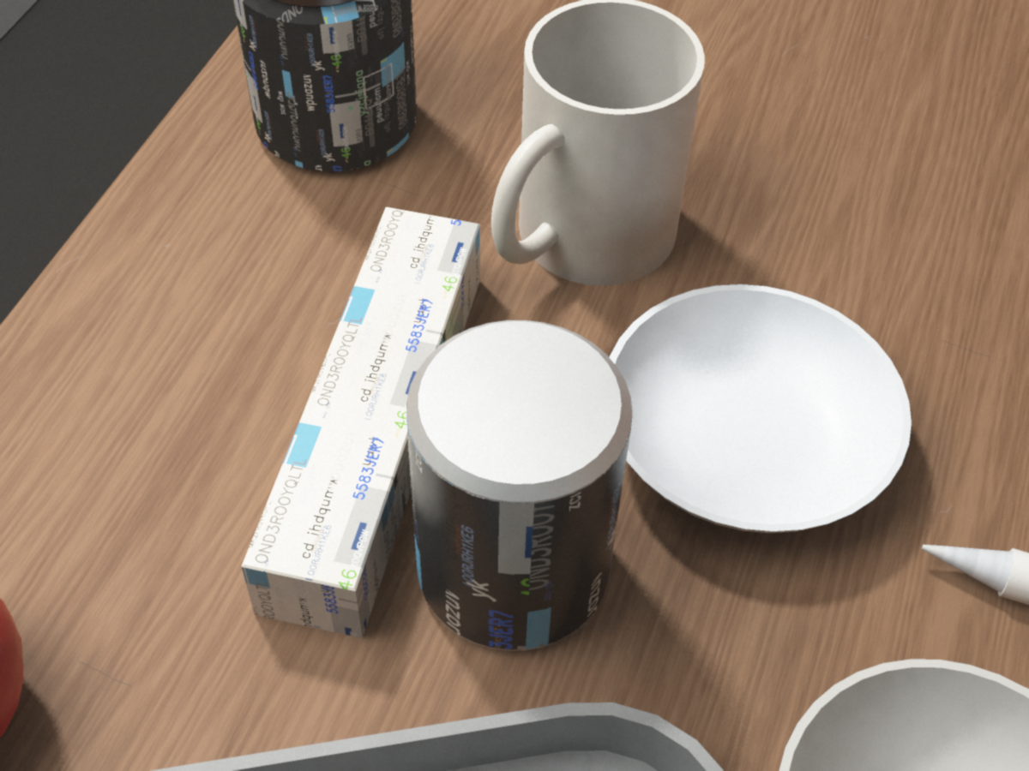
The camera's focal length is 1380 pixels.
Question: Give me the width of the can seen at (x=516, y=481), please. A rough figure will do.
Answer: around 7 cm

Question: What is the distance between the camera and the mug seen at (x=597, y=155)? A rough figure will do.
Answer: around 56 cm

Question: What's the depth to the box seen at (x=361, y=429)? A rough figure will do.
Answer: around 53 cm

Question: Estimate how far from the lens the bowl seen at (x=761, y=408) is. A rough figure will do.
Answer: around 58 cm

